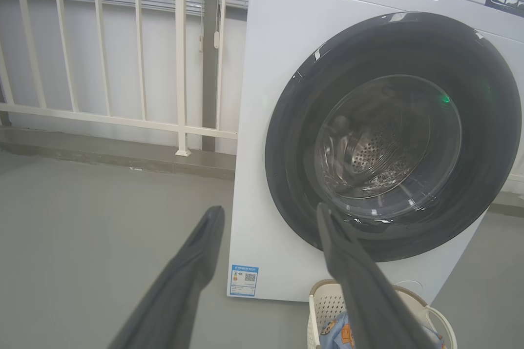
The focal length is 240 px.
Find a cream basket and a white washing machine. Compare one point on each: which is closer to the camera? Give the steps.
Cream basket: at (326, 293), depth ≈ 60.7 cm
White washing machine: at (388, 91), depth ≈ 46.2 cm
Comparison: 46.2 < 60.7
Closer to the camera: white washing machine
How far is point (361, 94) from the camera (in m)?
0.46
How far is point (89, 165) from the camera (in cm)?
130.1
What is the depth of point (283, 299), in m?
0.67
